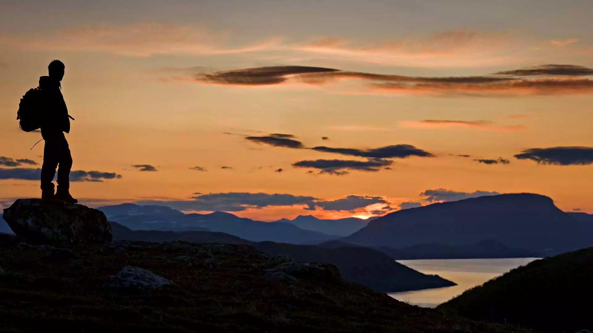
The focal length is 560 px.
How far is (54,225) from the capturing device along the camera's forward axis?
92.7ft

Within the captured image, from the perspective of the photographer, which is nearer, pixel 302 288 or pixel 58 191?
pixel 302 288

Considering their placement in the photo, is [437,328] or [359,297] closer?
[437,328]

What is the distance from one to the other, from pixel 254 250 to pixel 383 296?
11.4 meters

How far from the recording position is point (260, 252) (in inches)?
1375

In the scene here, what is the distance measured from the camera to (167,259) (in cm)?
2717

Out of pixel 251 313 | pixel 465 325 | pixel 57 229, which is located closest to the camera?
pixel 251 313

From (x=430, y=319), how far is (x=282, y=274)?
21.6ft

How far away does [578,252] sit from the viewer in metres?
67.1

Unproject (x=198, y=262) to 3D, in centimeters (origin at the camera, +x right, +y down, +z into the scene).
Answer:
(-478, 467, 2728)

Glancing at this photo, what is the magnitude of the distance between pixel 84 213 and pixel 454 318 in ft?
63.7

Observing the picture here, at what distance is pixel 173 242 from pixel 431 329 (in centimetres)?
1891

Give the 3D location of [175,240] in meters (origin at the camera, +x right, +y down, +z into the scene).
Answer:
(-7.38, 4.54, 34.25)

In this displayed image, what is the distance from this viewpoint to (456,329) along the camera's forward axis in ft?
65.1

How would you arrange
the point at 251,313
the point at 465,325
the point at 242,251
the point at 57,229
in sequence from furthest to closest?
the point at 242,251 → the point at 57,229 → the point at 465,325 → the point at 251,313

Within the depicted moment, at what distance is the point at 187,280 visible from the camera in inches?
881

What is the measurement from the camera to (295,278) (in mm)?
24641

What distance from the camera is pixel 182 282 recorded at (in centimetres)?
2150

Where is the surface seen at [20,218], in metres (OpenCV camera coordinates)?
(-13.82, 2.62, 28.00)

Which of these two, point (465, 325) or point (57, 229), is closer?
point (465, 325)

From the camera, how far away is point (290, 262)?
87.0ft

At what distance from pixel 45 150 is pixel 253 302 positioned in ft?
54.3

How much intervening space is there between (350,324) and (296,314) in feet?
5.89
